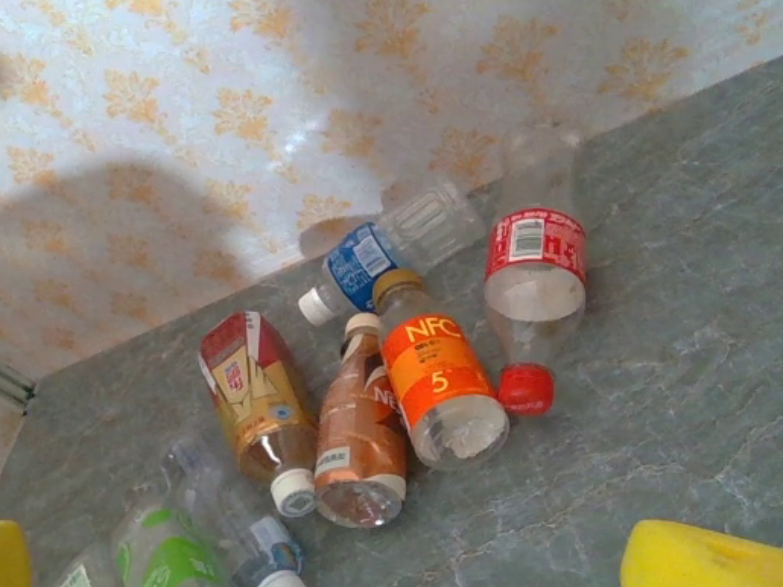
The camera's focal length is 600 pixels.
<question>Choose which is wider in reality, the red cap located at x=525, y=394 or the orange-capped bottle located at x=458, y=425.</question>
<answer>orange-capped bottle</answer>
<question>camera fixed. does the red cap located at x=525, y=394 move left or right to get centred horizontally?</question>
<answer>left</answer>
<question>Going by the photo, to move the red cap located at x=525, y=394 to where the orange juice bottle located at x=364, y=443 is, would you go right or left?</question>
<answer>left</answer>
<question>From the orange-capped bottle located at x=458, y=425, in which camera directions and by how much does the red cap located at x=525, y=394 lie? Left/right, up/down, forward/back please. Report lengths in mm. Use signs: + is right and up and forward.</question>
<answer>(+35, +19, -11)</answer>
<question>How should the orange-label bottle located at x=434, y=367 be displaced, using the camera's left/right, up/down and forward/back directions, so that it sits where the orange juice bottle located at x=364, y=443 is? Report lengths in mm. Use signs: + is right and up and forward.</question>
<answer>(-42, -46, +0)</answer>
